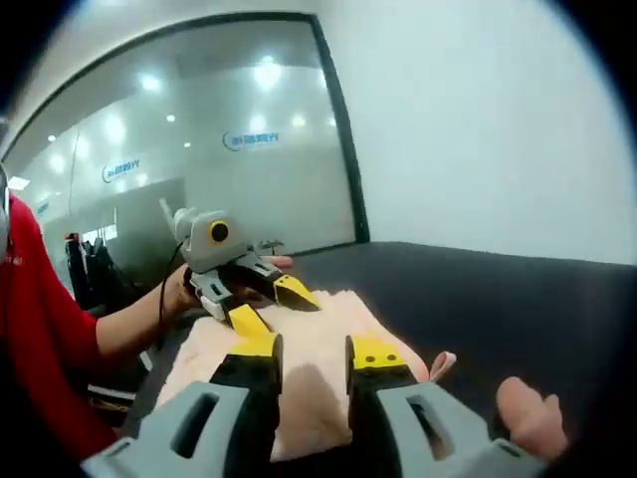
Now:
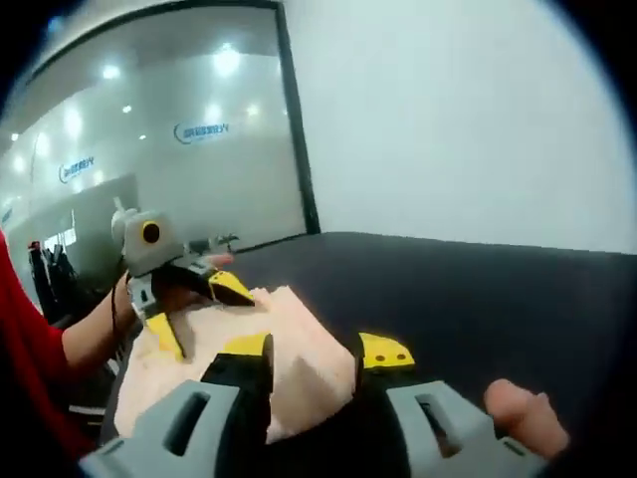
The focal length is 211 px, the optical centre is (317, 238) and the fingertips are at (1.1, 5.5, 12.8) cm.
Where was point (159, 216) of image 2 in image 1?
[228, 217]
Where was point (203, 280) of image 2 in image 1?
[269, 281]
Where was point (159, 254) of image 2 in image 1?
[225, 252]
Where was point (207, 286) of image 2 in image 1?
[272, 287]
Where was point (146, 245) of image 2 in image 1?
[213, 243]
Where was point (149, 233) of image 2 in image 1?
[217, 232]
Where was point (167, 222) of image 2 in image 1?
[235, 223]
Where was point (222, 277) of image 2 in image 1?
[287, 280]
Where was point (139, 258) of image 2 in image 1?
[205, 255]
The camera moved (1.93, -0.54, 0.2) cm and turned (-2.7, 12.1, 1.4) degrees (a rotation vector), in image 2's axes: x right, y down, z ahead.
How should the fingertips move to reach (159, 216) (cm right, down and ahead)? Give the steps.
In image 1: (228, 217)
Lens distortion: too large to triangulate
Estimated depth ≈ 19.3 cm
Right of the camera ≈ -18.2 cm
Down from the camera ≈ -2.5 cm
Offset = (right, down, depth) − fingertips = (-18.2, -2.5, 19.3) − (1.1, 5.5, 12.8) = (-19.3, -8.0, 6.5) cm
Between the fingers? no
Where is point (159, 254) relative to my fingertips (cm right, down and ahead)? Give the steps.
In image 1: (225, 252)
Lens distortion: too large to triangulate
Estimated depth ≈ 19.8 cm
Right of the camera ≈ -18.7 cm
Down from the camera ≈ 1.9 cm
Offset = (right, down, depth) − fingertips = (-18.7, 1.9, 19.8) − (1.1, 5.5, 12.8) = (-19.8, -3.6, 7.0) cm
Between the fingers? no
